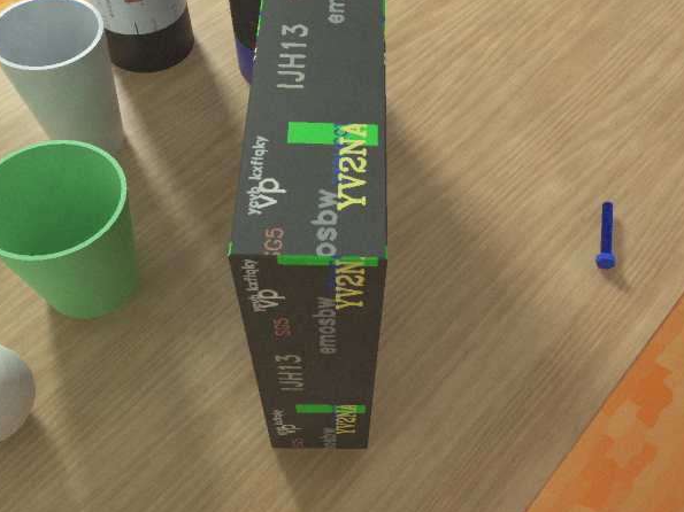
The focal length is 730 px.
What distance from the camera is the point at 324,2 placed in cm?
34.7

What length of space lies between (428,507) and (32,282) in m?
0.270

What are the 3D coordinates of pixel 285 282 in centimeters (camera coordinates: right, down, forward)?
(-2.1, 1.0, 28.5)

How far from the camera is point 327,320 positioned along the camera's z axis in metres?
0.310

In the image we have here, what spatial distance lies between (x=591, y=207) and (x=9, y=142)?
1.474 ft

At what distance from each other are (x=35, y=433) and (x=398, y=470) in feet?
0.724

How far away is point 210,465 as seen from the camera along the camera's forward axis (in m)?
0.443

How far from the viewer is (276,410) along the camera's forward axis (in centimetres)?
39.6

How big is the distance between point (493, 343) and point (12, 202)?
320 mm

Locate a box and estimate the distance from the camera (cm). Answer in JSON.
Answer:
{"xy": [314, 207], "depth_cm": 28.2}

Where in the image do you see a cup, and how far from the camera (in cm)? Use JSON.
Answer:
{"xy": [69, 85], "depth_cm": 49.6}

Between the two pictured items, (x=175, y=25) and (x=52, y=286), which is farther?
(x=175, y=25)

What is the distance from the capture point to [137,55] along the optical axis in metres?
0.609

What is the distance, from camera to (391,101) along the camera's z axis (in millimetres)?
611

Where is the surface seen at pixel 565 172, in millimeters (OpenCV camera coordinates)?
(176, -66, 570)

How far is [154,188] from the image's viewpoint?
21.97 inches

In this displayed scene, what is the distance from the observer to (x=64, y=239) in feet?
1.688
